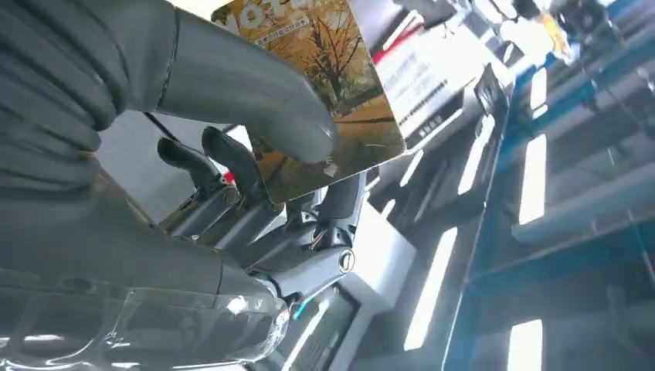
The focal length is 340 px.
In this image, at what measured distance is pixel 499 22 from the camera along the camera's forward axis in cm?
183.4

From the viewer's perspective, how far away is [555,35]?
1813 millimetres

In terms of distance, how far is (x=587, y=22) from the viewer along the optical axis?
1.813m

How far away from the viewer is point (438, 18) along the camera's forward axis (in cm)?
323.7
